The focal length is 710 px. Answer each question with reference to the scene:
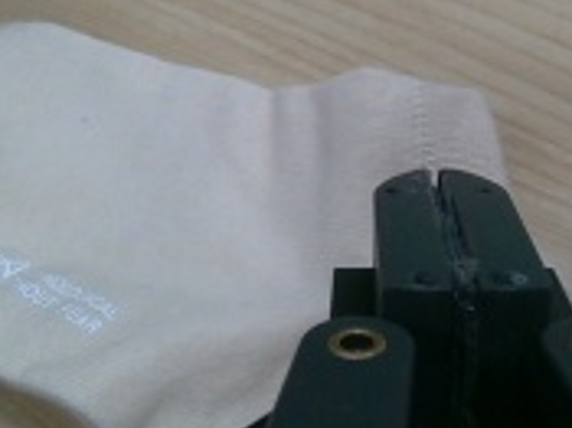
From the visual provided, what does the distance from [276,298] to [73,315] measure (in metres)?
0.038

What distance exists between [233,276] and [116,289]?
23mm

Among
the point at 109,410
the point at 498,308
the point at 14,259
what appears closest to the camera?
the point at 498,308

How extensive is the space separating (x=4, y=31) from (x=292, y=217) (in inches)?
4.11

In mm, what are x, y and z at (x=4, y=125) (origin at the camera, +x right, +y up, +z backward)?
(-66, 21, -178)

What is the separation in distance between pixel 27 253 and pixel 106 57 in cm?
5.6

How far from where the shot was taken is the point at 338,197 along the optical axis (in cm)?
13.7

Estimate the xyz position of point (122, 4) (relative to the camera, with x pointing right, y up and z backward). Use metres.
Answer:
(-0.045, 0.059, -0.205)

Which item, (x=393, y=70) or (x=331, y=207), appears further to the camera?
(x=393, y=70)

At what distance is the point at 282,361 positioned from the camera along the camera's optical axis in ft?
0.388

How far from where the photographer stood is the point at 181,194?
156 mm

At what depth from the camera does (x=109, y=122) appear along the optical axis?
0.175m

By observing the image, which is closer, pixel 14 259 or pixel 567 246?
pixel 567 246

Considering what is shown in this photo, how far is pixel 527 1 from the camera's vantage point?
0.554 feet

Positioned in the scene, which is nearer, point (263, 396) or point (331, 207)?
point (263, 396)

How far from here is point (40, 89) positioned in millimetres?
182

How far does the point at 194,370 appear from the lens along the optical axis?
0.390 ft

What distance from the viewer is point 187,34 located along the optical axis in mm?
192

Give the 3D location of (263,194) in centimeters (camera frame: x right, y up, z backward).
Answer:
(-0.4, 0.4, -14.7)

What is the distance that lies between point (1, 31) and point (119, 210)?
71mm

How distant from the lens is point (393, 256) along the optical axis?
0.080m

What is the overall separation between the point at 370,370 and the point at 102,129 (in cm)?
12.4

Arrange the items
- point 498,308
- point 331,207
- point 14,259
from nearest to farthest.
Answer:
point 498,308 → point 331,207 → point 14,259
